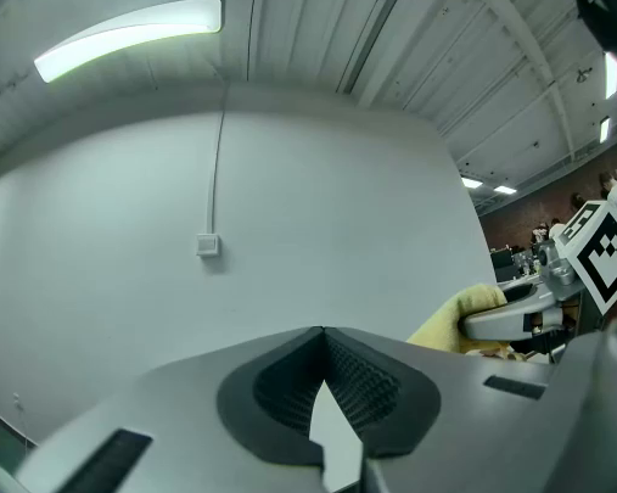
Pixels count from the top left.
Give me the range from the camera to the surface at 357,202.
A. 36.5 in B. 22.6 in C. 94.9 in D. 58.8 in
A
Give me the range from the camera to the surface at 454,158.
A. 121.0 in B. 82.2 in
B
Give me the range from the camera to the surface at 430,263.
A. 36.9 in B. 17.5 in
A
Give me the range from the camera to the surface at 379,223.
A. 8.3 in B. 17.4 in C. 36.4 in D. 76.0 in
C
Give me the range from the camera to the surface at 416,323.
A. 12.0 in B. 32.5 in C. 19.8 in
B
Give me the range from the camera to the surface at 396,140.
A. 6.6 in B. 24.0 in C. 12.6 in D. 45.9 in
D
